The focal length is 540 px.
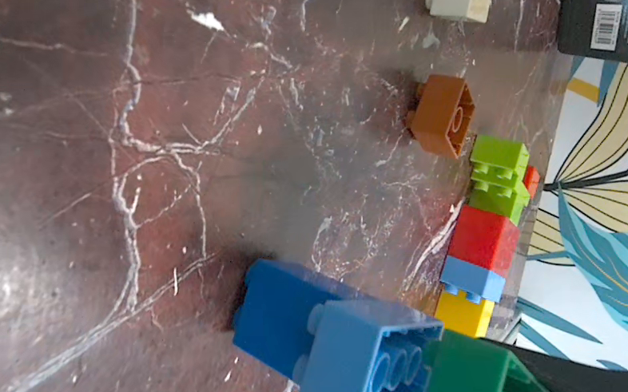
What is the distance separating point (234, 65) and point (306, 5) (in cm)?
4.3

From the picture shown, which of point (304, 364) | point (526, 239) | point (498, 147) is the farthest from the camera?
point (526, 239)

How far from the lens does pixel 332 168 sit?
0.249 meters

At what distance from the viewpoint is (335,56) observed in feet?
0.742

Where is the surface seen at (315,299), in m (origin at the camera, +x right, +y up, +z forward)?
(-0.002, -0.032, 0.189)

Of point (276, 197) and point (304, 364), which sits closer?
point (304, 364)

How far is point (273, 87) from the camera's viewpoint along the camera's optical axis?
194 mm

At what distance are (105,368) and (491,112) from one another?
369 millimetres

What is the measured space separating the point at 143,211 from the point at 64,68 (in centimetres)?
4.9

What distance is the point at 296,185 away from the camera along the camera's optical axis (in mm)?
225

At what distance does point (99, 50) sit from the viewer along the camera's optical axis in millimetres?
126

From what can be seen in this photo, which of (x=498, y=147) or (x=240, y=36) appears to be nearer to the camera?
(x=240, y=36)

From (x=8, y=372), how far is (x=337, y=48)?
0.539 ft

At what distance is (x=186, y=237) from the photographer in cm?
17.4

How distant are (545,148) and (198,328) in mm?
579

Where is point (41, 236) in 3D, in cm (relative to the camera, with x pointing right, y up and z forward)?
(-6.8, -1.0, 12.6)

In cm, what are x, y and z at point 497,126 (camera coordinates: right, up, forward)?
(14.4, 5.6, 47.7)

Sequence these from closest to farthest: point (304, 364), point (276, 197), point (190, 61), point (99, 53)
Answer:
point (99, 53) < point (190, 61) < point (304, 364) < point (276, 197)

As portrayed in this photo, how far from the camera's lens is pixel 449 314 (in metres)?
0.447

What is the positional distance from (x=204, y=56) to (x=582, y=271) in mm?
718

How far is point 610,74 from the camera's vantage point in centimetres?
71.8

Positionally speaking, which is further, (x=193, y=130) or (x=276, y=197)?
(x=276, y=197)

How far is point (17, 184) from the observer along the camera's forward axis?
11.6 cm
